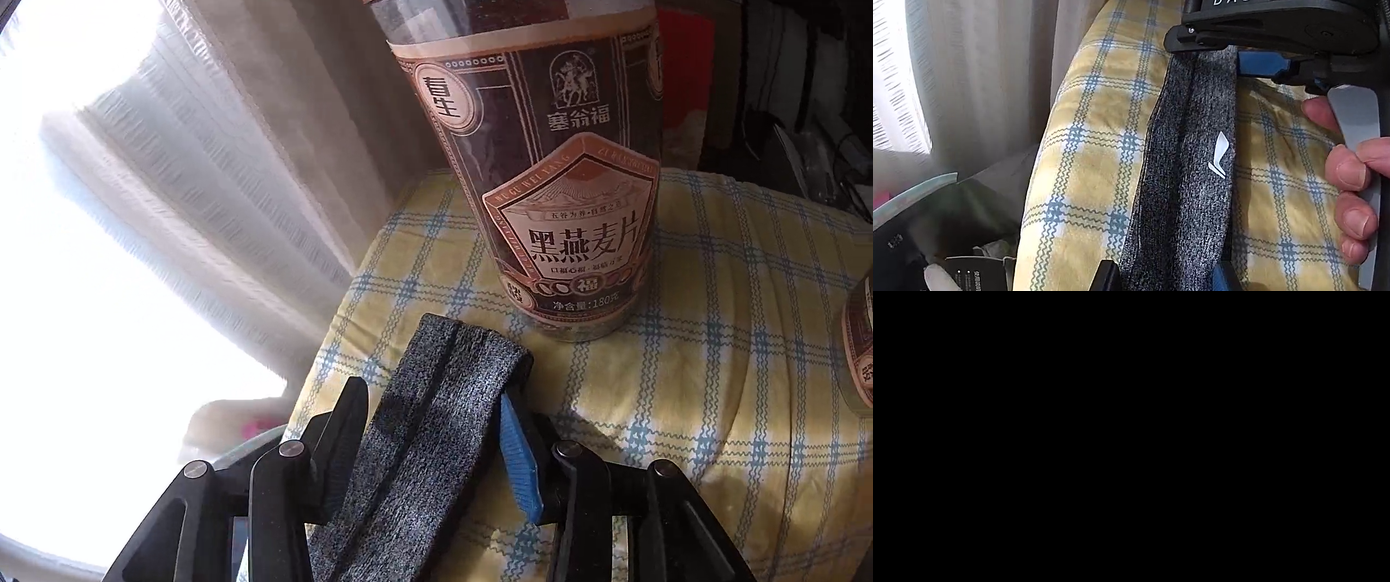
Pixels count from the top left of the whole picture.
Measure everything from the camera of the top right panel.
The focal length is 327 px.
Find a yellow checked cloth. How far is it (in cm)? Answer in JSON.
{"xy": [1290, 217], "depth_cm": 17.0}
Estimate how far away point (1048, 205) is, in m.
0.140
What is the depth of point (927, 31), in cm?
20.6
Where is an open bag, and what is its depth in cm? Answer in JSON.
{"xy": [904, 270], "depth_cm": 29.8}
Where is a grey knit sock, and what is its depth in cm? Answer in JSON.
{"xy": [1184, 196], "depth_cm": 15.1}
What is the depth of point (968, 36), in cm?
23.6
